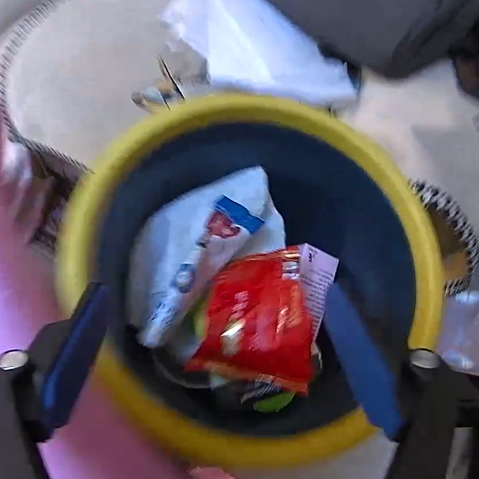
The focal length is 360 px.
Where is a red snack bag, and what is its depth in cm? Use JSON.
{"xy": [257, 315], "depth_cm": 21.4}
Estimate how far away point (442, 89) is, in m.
0.406
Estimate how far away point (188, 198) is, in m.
0.273
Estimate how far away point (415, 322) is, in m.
0.190
